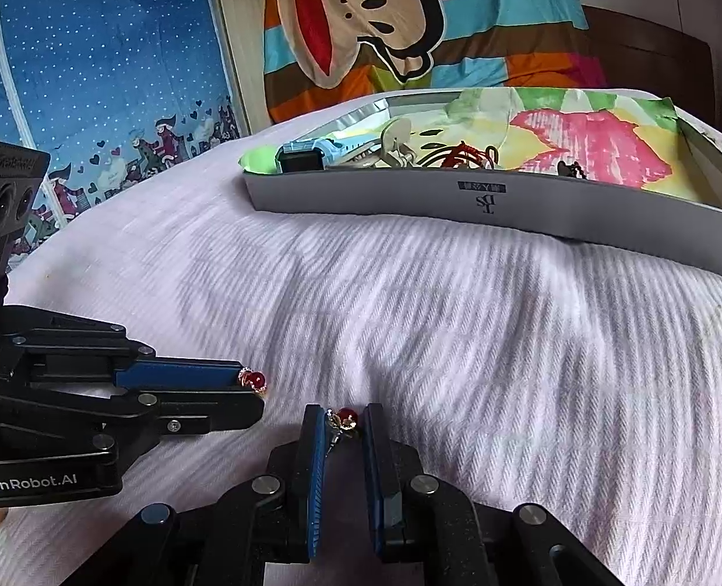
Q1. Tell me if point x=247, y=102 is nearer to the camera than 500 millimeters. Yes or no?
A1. no

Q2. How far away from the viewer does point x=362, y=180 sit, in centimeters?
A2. 19 centimeters

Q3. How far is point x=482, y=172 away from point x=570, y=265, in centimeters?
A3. 6 centimeters

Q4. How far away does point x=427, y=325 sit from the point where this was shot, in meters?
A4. 0.13 meters

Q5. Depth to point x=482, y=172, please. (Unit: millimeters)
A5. 153 millimeters

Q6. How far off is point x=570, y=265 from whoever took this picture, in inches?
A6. 5 inches

